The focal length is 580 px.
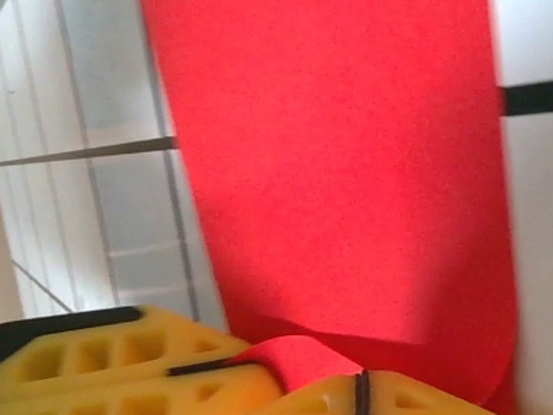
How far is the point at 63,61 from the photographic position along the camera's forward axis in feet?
0.89

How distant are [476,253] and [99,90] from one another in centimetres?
18.7

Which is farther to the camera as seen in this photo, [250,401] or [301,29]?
[250,401]

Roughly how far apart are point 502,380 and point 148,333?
9.6 cm

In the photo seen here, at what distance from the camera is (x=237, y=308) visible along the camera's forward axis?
158mm

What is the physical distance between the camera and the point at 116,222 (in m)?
0.25

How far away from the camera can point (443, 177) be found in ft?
0.28

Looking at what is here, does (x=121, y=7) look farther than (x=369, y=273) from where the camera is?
Yes

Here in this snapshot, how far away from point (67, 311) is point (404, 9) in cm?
37.2

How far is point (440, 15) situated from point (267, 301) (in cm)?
8.5

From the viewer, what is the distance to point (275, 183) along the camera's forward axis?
129 millimetres

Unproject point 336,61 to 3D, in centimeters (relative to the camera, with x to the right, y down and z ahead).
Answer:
(1.1, -2.6, 10.1)

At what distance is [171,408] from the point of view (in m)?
0.13

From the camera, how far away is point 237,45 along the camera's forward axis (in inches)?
5.08

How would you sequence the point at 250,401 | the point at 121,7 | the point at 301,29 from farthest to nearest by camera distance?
the point at 121,7 → the point at 250,401 → the point at 301,29

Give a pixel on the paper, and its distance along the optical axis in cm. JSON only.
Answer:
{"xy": [322, 116], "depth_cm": 10.8}

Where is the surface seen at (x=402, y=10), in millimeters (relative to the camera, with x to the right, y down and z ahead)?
(19, -30, 84)

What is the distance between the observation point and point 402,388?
82 mm
